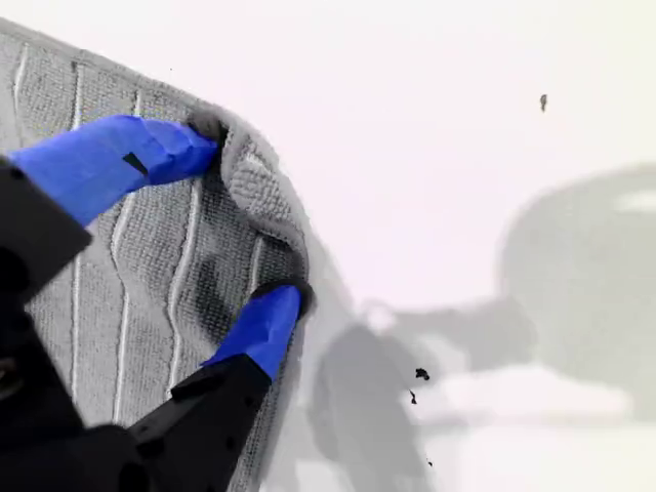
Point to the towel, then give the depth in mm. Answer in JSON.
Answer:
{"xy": [123, 267], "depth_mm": 170}

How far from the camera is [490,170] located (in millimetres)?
103

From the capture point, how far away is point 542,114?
0.315ft

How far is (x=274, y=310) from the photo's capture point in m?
0.126

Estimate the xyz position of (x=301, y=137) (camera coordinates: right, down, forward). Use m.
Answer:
(-0.008, -0.028, 0.121)

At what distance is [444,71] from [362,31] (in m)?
0.022

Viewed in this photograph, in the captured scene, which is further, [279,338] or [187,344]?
[187,344]

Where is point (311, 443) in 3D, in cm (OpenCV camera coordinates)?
(-0.7, 6.4, 15.1)

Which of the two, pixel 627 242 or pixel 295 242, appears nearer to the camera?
pixel 627 242

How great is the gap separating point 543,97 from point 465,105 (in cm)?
1.5

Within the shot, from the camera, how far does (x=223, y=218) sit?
0.148 meters

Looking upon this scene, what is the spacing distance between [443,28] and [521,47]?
0.055ft

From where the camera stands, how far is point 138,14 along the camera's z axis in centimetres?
13.4

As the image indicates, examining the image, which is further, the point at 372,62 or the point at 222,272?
the point at 222,272

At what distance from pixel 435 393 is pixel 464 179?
58 mm

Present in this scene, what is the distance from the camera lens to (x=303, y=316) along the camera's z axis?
137 mm

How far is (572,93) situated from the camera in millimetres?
93

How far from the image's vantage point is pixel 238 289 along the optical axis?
0.153 meters
